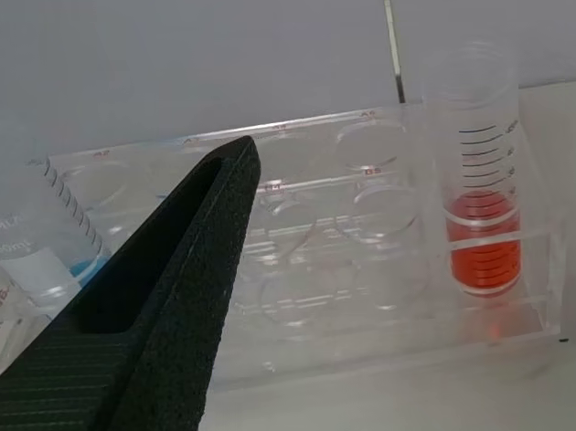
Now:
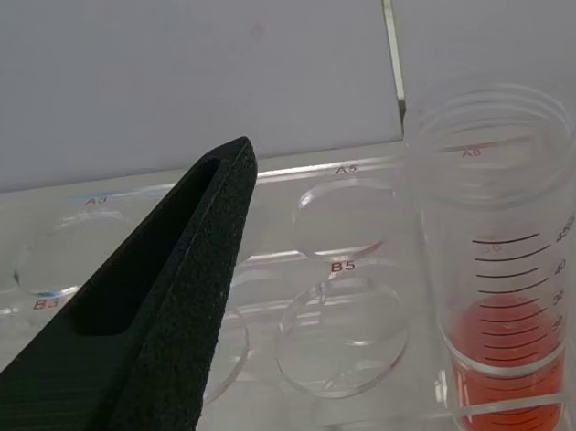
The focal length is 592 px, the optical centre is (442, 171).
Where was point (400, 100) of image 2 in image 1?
[397, 76]
